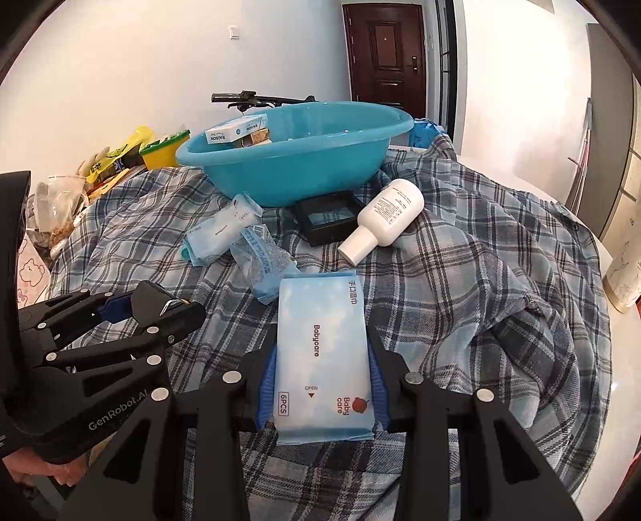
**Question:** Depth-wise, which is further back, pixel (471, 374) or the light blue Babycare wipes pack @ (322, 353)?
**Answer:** Pixel (471, 374) is more distant.

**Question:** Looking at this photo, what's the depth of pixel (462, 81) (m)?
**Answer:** Estimated at 0.97m.

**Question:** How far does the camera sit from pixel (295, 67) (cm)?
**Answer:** Pixel (295, 67) sits about 156cm away.

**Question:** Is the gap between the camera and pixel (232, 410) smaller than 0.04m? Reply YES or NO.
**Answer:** NO

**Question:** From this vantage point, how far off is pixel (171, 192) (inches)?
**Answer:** 15in or so.

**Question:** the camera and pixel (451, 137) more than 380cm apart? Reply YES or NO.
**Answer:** NO

